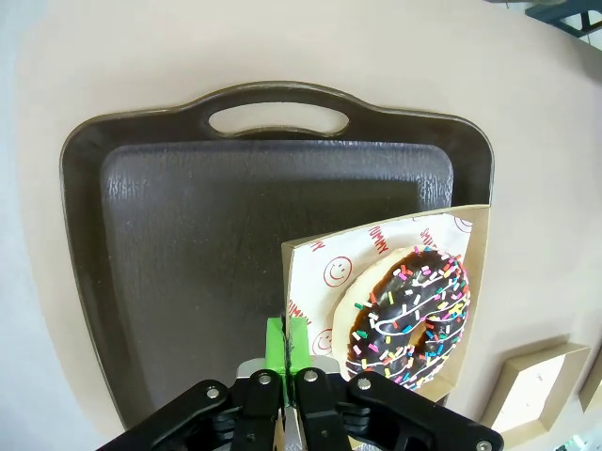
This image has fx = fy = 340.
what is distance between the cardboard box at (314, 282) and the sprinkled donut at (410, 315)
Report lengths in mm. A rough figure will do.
50 mm.
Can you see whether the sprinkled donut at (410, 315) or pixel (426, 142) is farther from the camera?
Pixel (426, 142).
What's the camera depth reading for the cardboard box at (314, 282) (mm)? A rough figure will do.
156 mm.
